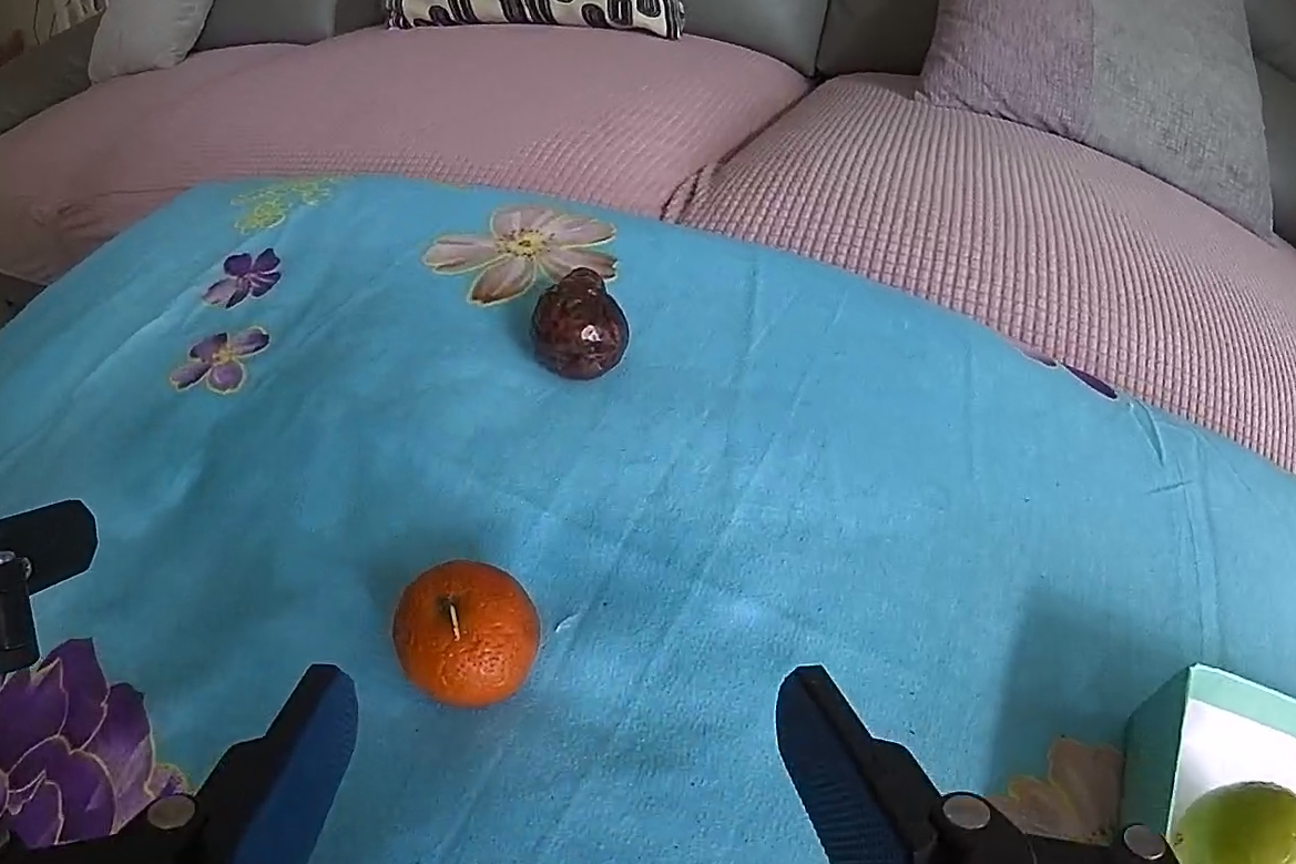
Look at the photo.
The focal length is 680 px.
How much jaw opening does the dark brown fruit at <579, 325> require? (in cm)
3.3 cm.
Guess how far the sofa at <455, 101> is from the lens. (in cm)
46.9 cm.
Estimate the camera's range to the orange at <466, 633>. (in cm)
15.2 cm.
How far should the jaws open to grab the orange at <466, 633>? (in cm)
3.6 cm.
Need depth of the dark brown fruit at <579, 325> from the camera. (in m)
0.221 m.
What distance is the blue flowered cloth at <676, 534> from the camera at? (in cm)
19.3 cm.
